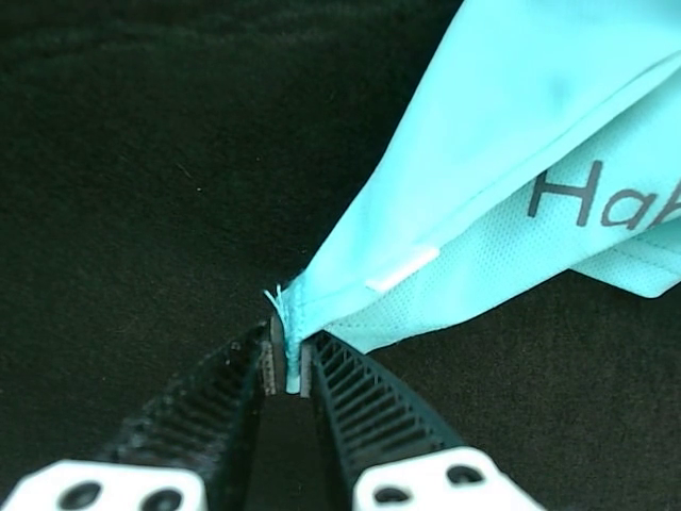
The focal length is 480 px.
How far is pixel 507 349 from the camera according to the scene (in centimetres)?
21.1

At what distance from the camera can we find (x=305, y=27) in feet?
0.584

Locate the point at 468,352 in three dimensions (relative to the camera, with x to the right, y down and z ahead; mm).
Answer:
(56, 42, 213)

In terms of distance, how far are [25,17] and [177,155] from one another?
8.4 centimetres

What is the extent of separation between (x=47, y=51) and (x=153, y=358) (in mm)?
134

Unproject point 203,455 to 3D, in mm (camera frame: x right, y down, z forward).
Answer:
(-24, 34, 84)

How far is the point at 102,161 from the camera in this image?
19.9 cm

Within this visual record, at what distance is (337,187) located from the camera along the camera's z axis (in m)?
0.186

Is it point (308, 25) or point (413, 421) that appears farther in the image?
point (308, 25)

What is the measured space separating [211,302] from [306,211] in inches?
2.23

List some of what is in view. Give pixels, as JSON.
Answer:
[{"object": "small white tag", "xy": [403, 269]}]

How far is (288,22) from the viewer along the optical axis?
17.8cm

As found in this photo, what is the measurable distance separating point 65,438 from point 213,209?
0.131m

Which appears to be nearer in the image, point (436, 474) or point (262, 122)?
point (436, 474)

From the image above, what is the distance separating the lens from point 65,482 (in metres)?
0.071

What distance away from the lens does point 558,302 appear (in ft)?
0.668

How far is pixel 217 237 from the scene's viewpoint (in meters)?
0.196
